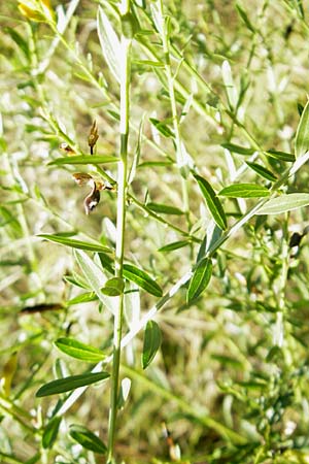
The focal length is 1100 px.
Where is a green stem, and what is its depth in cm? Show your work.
Pixel: (119, 243)
Opposite edges: (113, 460), (129, 39)
Apparent size = sqrt((129 - 113)^2 + (460 - 39)^2) = 421 px
Actual size ≈ 13.4 cm
Distance from the camera = focal length * actual size / apparent size = 1100 * 13.4 / 421 = 35.0 cm
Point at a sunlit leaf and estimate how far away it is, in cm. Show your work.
Pixel: (75, 243)
Opposite edges: (38, 235), (110, 251)
Apparent size = sqrt((110 - 38)^2 + (251 - 235)^2) = 74 px
Actual size ≈ 2.5 cm
Distance from the camera = focal length * actual size / apparent size = 1100 * 2.5 / 74 = 37.2 cm
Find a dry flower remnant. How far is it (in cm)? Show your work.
Pixel: (94, 191)
Opposite edges: (84, 172), (96, 205)
Apparent size = sqrt((96 - 84)^2 + (205 - 172)^2) = 35 px
Actual size ≈ 1.2 cm
Distance from the camera = focal length * actual size / apparent size = 1100 * 1.2 / 35 = 37.7 cm
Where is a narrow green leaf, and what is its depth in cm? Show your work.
Pixel: (109, 44)
Opposite edges: (99, 6), (119, 83)
Apparent size = sqrt((119 - 99)^2 + (83 - 6)^2) = 80 px
Actual size ≈ 2.7 cm
Distance from the camera = focal length * actual size / apparent size = 1100 * 2.7 / 80 = 37.1 cm
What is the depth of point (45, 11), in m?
0.42
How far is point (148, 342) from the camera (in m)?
0.40
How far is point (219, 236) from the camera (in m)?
0.41
